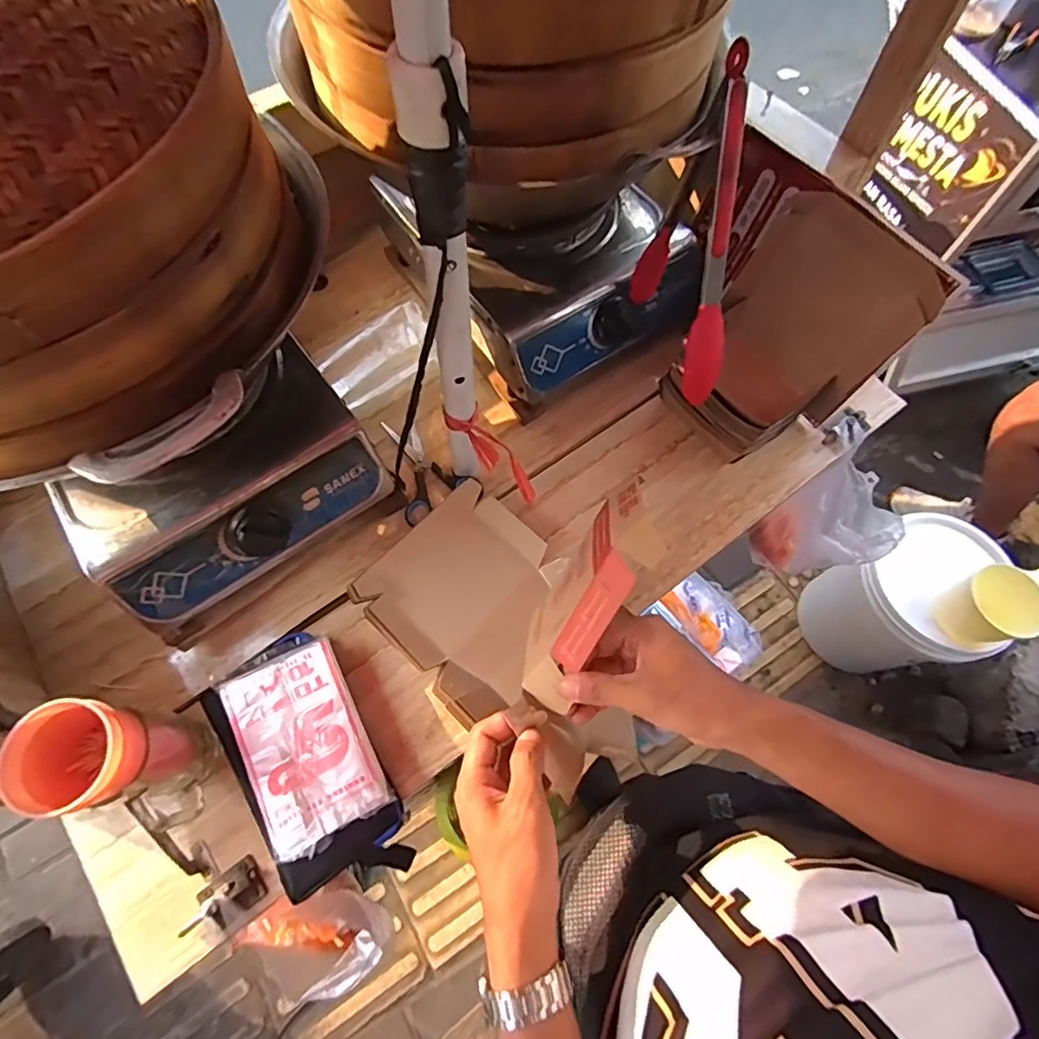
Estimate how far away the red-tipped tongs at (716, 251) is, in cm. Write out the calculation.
Edges: (730, 45), (696, 407)
True span ≈ 31.7 cm
Span in the image = √((730 − 696)² + (407 − 45)²) = 364 px
Focal length ≈ 560 px
Distance from the camera = focal length × true span ÷ span in the image = 560 × 31.7 ÷ 364 = 48.8 cm
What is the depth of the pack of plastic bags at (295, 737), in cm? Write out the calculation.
Edges: (264, 661), (337, 831)
True span ≈ 16.8 cm
Span in the image = √((337 − 264)² + (831 − 661)²) = 185 px
Distance from the camera = focal length × true span ÷ span in the image = 560 × 16.8 ÷ 185 = 50.9 cm
